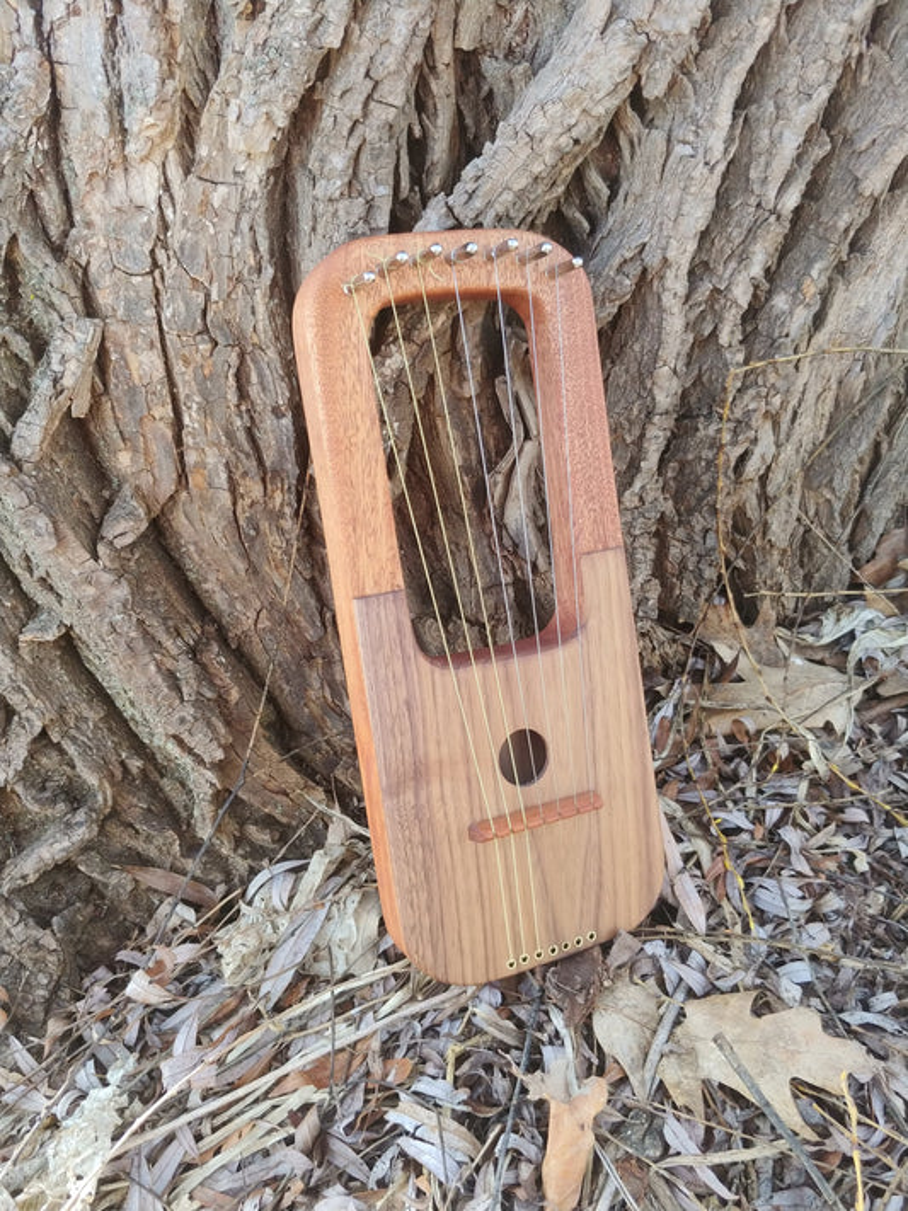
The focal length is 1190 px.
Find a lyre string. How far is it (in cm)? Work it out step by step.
Pixel: (455, 586)
Edge pixels: (384, 269), (527, 949)
Apparent size = sqrt((527 - 384)^2 + (949 - 269)^2) = 695 px
Actual size ≈ 37.3 cm
Depth = focal length * actual size / apparent size = 1190 * 37.3 / 695 = 63.9 cm
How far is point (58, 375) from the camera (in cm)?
57.6
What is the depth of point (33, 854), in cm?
63.5
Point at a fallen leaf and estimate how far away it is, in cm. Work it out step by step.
Pixel: (757, 1055)
Edge pixels: (672, 1048), (874, 1065)
Apparent size = sqrt((874 - 672)^2 + (1065 - 1048)^2) = 203 px
Actual size ≈ 9.5 cm
Depth = focal length * actual size / apparent size = 1190 * 9.5 / 203 = 55.7 cm
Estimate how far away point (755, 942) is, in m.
0.612
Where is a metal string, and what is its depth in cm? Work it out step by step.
Pixel: (476, 574)
Edge pixels: (419, 268), (537, 952)
Apparent size = sqrt((537 - 419)^2 + (952 - 268)^2) = 694 px
Actual size ≈ 38.6 cm
Depth = focal length * actual size / apparent size = 1190 * 38.6 / 694 = 66.2 cm
